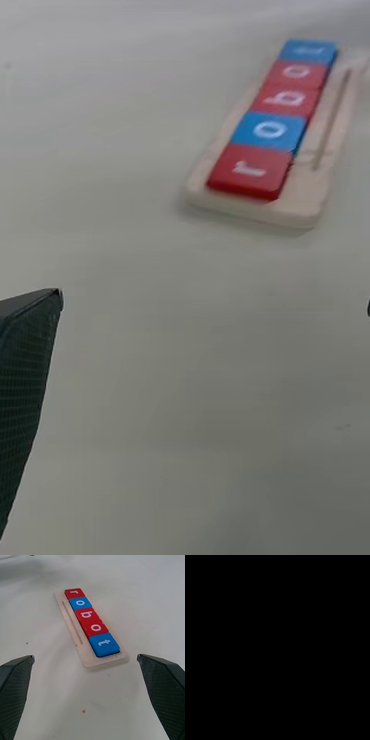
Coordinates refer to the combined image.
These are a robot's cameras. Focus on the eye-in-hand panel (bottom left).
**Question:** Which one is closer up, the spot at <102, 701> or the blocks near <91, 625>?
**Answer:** The spot at <102, 701>.

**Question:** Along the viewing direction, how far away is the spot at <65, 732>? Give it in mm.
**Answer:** 137 millimetres.

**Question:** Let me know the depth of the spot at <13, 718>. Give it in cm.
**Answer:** 6.8 centimetres.

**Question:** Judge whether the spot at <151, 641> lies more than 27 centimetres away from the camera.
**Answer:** No.

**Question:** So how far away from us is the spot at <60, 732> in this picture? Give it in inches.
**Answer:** 5.4 inches.

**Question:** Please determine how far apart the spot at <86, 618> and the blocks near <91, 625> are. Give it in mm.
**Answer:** 18 millimetres.

